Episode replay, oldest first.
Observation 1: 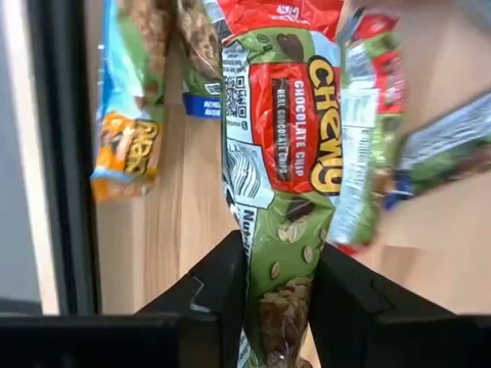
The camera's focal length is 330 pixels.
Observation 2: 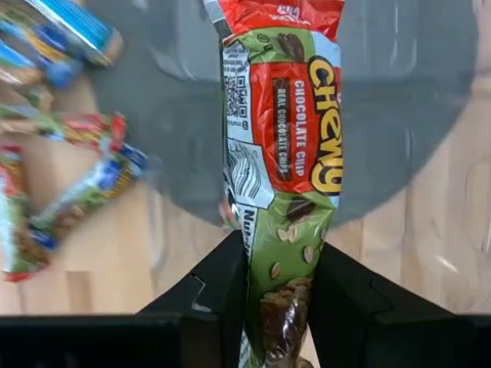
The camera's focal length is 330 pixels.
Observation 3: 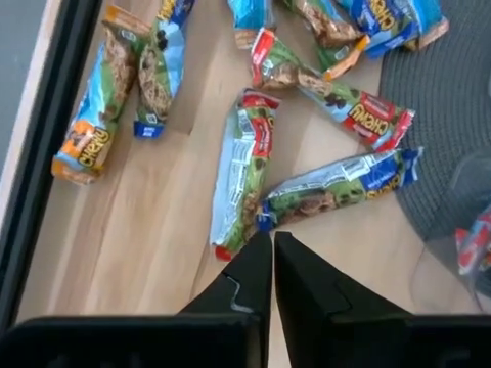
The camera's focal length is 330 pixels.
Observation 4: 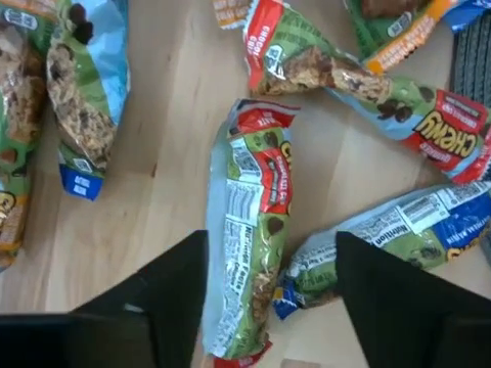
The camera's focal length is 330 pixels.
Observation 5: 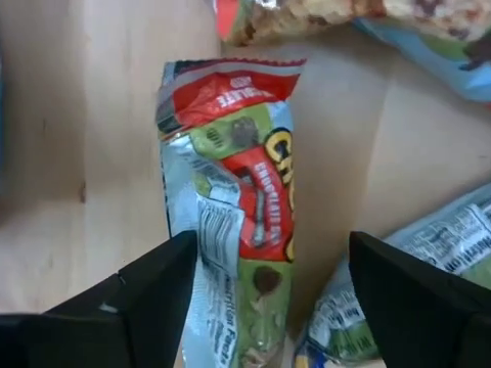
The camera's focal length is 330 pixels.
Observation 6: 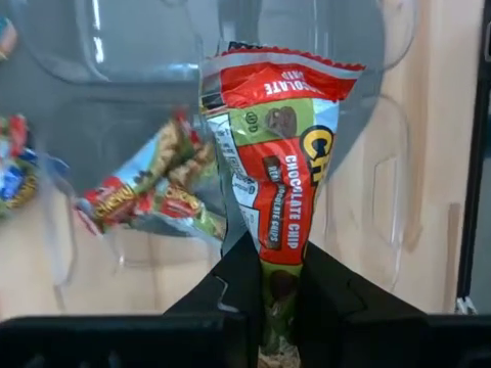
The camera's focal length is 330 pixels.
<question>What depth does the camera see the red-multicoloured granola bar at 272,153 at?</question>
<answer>approximately 7.7 cm</answer>
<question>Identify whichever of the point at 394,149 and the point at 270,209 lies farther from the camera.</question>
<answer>the point at 394,149</answer>
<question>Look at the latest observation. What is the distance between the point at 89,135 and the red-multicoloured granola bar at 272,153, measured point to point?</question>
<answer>approximately 26.5 cm</answer>
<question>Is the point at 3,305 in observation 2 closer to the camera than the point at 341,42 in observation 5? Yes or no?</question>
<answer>no</answer>
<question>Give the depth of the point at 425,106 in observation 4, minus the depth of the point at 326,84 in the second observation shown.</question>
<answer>6.4 cm</answer>
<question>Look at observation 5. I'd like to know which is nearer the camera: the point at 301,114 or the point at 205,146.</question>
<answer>the point at 205,146</answer>
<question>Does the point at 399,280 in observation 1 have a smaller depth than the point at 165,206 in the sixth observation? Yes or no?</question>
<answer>yes</answer>
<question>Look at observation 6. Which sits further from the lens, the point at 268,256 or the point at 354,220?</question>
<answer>the point at 354,220</answer>
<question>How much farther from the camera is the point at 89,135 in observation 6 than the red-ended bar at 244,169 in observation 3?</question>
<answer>4.8 cm</answer>
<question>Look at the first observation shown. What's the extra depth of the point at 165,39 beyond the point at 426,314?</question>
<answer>approximately 9.7 cm</answer>
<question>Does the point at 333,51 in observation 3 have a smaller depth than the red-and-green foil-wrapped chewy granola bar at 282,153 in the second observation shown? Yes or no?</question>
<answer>no</answer>
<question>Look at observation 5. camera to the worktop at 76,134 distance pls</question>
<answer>approximately 9.5 cm</answer>
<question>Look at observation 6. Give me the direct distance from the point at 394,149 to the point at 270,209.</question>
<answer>approximately 33.7 cm</answer>
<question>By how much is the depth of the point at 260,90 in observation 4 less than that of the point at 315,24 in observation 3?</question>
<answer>8.9 cm</answer>
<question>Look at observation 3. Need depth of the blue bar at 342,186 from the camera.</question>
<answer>approximately 25.1 cm</answer>
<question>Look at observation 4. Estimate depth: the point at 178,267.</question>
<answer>approximately 7.7 cm</answer>
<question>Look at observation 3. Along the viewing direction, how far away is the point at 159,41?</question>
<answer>approximately 23.6 cm</answer>
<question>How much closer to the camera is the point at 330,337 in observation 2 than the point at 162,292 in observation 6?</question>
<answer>26.1 cm</answer>
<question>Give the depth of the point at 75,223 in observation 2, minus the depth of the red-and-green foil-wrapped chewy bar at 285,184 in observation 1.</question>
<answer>23.0 cm</answer>
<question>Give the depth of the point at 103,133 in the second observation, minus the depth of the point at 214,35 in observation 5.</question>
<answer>20.7 cm</answer>
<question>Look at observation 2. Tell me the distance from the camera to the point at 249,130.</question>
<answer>approximately 7.9 cm</answer>
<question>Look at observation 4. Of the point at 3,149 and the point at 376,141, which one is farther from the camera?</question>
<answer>the point at 376,141</answer>
